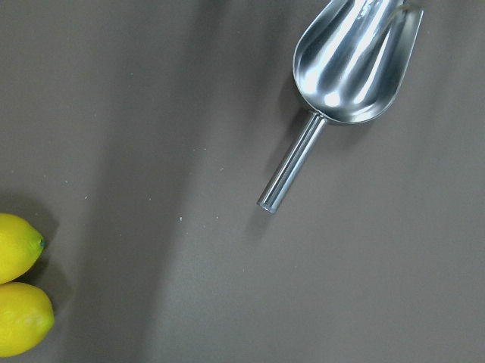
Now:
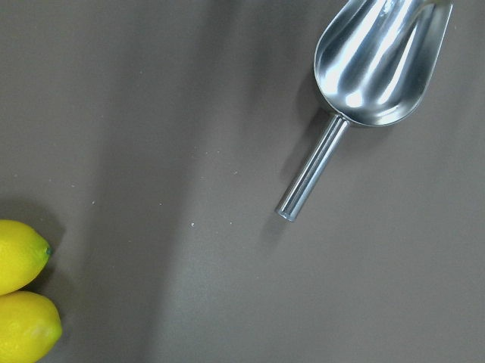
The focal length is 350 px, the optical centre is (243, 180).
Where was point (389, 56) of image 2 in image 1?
[365, 58]
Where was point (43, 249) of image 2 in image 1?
[37, 241]
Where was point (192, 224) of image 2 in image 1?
[181, 218]
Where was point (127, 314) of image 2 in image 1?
[118, 306]
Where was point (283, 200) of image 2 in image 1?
[265, 193]
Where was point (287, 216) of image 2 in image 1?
[268, 208]
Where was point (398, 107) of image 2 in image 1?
[373, 105]
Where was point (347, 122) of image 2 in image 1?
[324, 119]
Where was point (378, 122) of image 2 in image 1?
[354, 120]
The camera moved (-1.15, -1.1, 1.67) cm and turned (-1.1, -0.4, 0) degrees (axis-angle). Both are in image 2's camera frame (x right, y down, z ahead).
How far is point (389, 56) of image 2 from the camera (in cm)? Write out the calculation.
Match in image 1: (365, 58)
Lens distortion: small
Without the rotation = (365, 58) rotated by (1.1, 0.4, 0) degrees = (369, 50)
Shift in x = 369 - 389 = -20 px
Pixels from centre = 369 - 243 = 126 px
Depth = (focal length * move right - pixels from centre * move ahead) / shift = (350 * (-1.15) - 126 * 1.67) / (-20) = (-402.5 - 210.42) / (-20) = -612.92 / (-20) = 30.6 cm
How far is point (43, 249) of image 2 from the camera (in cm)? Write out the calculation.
Match in image 1: (37, 241)
Lens distortion: small
Without the rotation = (37, 241) rotated by (1.1, 0.4, 0) degrees = (41, 234)
Shift in y = 234 - 249 = -15 px
Pixels from centre = 234 - 180 = 54 px
Depth = (focal length * move down - pixels from centre * move ahead) / shift = (350 * (-1.1) - 54 * 1.67) / (-15) = (-385 - 90.18) / (-15) = -475.18 / (-15) = 31.7 cm
